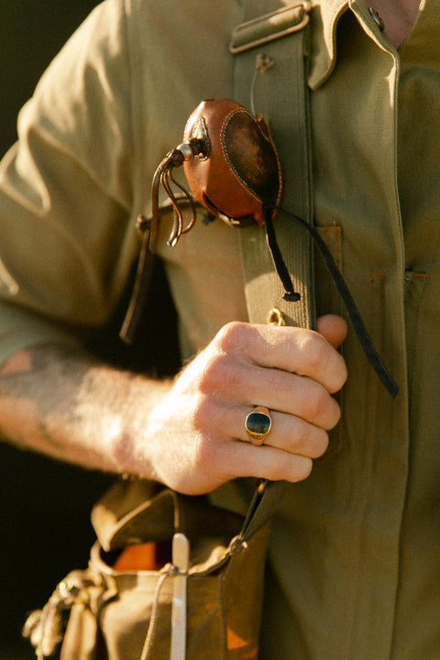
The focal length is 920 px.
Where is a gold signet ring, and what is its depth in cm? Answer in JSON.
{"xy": [258, 424], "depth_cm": 55.9}
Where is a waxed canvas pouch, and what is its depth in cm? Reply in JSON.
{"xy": [147, 594], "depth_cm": 59.2}
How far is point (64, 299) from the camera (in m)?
0.737
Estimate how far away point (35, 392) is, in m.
0.711
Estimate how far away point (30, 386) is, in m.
0.711
